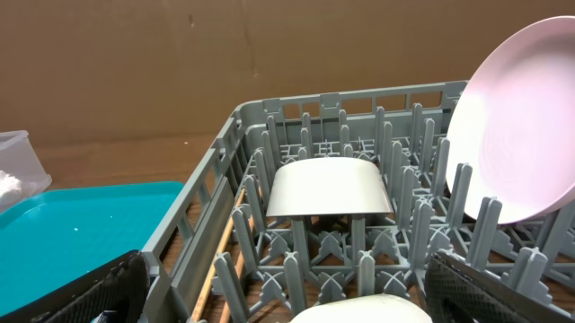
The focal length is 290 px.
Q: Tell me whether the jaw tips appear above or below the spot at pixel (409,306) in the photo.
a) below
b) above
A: b
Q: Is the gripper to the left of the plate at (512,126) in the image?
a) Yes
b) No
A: a
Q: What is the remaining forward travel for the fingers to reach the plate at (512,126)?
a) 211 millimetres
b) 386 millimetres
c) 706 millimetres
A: a
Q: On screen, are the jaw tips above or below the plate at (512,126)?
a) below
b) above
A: a
